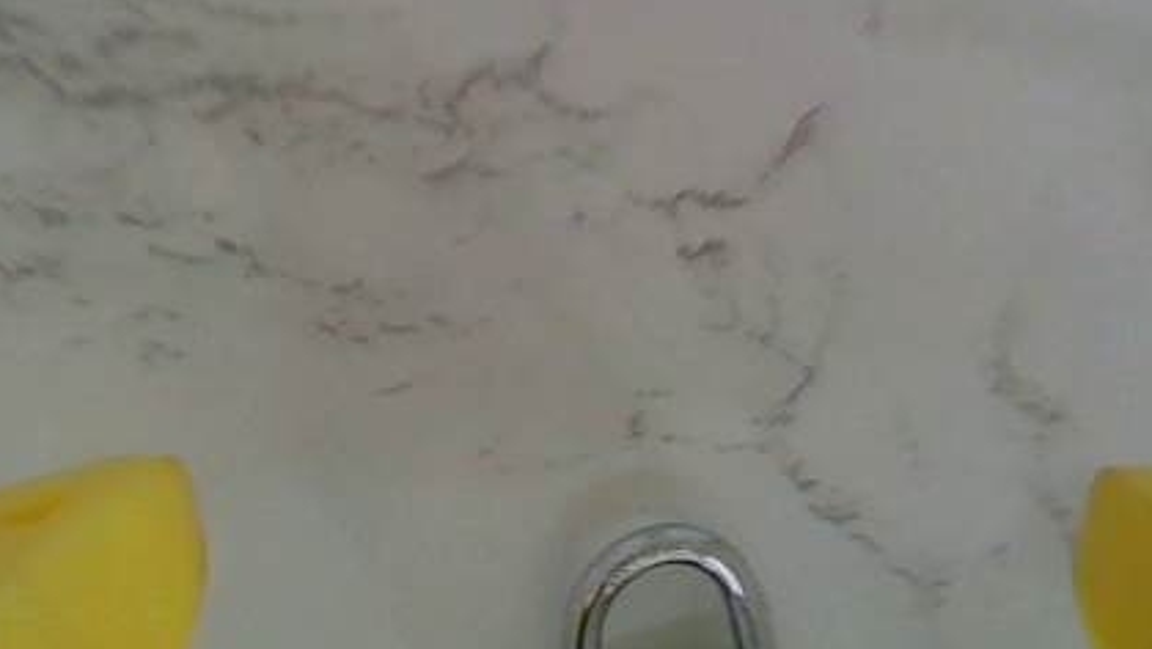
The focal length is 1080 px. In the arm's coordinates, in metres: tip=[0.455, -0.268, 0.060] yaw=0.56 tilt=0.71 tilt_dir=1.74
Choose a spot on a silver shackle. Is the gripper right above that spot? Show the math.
Silver shackle: at (666, 545)
Where the gripper would land: (533, 460)
Error right in the picture ≈ 0.017 m
Error up in the picture ≈ -0.011 m
Picture right, in the arm's axes = (cos(yaw), sin(yaw)) = (cos(0.56), sin(0.56)) = (0.847, 0.531)
Picture up, in the arm's axes = (-sin(yaw), cos(yaw)) = (-0.531, 0.847)
Move = error right × picture right + error up × picture up = 0.017 × (0.847, 0.531) + (-0.011) × (-0.531, 0.847) = (0.020, 0.000) m
Goal = tip + move = (0.455, -0.268) + (0.020, 0.000) = (0.475, -0.268) m
Distance to move = √(0.020² + 0.000²) = 0.02000 m
Lined up (within 0.02 m)? 0.02000 ≥ 0.02, so no
